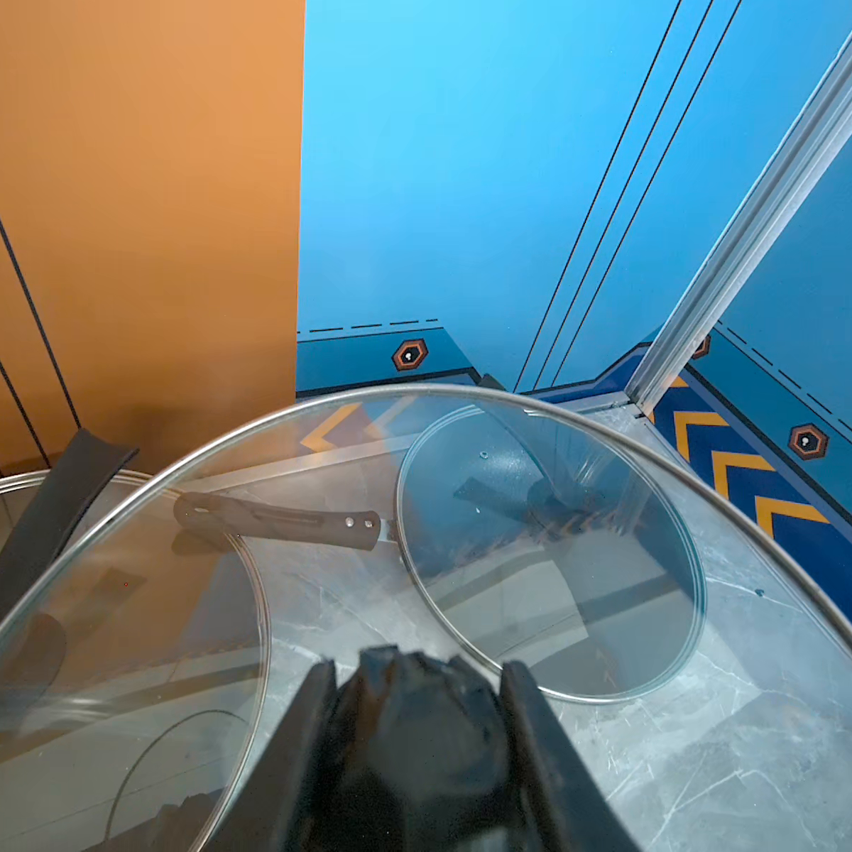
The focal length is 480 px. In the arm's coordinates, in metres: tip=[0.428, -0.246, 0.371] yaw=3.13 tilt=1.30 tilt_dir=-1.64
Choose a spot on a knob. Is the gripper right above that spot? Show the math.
Knob: pixel (419, 708)
Where the gripper would land: (421, 688)
Offset right in the image ≈ -0.005 m
Offset up in the image ≈ -0.010 m
Image right, in the arm's axes = (cos(yaw), sin(yaw)) = (cos(3.13), sin(3.13)) = (-1.000, 0.012)
Image up, in the arm's axes = (-sin(yaw), cos(yaw)) = (-0.012, -1.000)
Move = offset right × image right + offset up × image up = -0.005 × (-1.000, 0.012) + (-0.010) × (-0.012, -1.000) = (0.005, 0.010) m
Goal = tip + move = (0.428, -0.246) + (0.005, 0.010) = (0.433, -0.236) m
Distance to move = √(0.005² + 0.010²) = 0.011 m
Lined up (within 0.02 m)? 0.011 < 0.02, so yes
